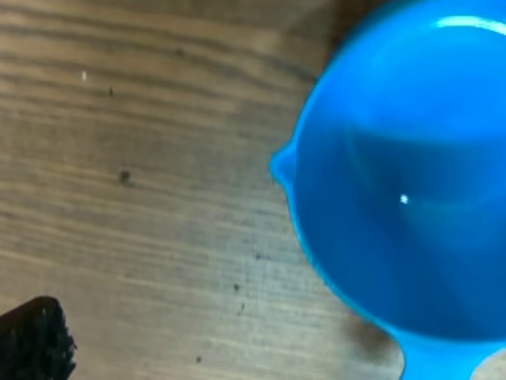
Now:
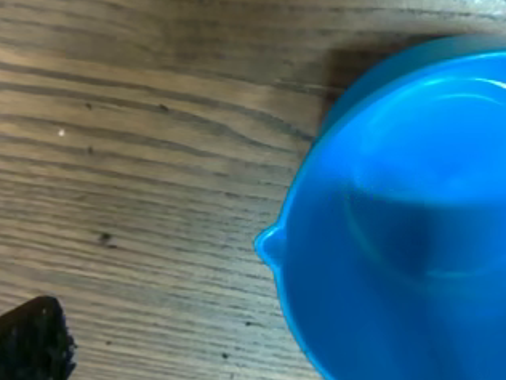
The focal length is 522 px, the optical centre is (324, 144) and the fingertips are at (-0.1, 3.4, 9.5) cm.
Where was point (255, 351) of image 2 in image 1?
[264, 283]
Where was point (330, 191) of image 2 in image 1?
[335, 123]
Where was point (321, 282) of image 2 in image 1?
[327, 207]
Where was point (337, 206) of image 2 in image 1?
[340, 137]
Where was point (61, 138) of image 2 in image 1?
[84, 81]
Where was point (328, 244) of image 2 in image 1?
[332, 175]
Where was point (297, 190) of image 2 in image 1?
[305, 117]
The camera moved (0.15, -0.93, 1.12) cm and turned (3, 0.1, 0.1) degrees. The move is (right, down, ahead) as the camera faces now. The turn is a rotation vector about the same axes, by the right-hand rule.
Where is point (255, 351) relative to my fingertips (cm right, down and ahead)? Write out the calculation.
Same point in image 1: (264, 283)
Lens distortion: small
Without the rotation = (264, 283) rotated by (-3, -0.1, -0.1) degrees = (262, 313)
Shift in y = 313 - 351 = -38 px
Pixels from centre = 313 - 144 = 169 px
Depth = (focal length · move down - pixels from centre · move ahead) / shift = (522 · (-0.93) - 169 · 1.12) / (-38) = (-485.46 - 189.28) / (-38) = -674.74 / (-38) = 17.8 cm
Right of the camera = (x - centre x) · depth / focal length = (255 - 324) · 17.8 / 522 = -2.4 cm
Down from the camera = (y - centre y) · depth / focal length = (351 - 144) · 17.8 / 522 = 7.1 cm
Offset = (right, down, depth) - fingertips = (-2.4, 7.1, 17.8) - (-0.1, 3.4, 9.5) = (-2.3, 3.7, 8.3) cm
Would closing now pinch that exact spot? no
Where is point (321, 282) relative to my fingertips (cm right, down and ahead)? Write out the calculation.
Same point in image 1: (327, 207)
Lens distortion: small
Without the rotation = (327, 207) rotated by (-3, -0.1, -0.1) degrees = (326, 235)
Shift in y = 235 - 282 = -47 px
Pixels from centre = 235 - 144 = 91 px
Depth = (focal length · move down - pixels from centre · move ahead) / shift = (522 · (-0.93) - 91 · 1.12) / (-47) = (-485.46 - 101.92) / (-47) = -587.38 / (-47) = 12.5 cm
Right of the camera = (x - centre x) · depth / focal length = (321 - 324) · 12.5 / 522 = -0.1 cm
Down from the camera = (y - centre y) · depth / focal length = (282 - 144) · 12.5 / 522 = 3.3 cm
Offset = (right, down, depth) - fingertips = (-0.1, 3.3, 12.5) - (-0.1, 3.4, 9.5) = (0.0, -0.1, 3.0) cm
Would closing now pinch that exact spot? no
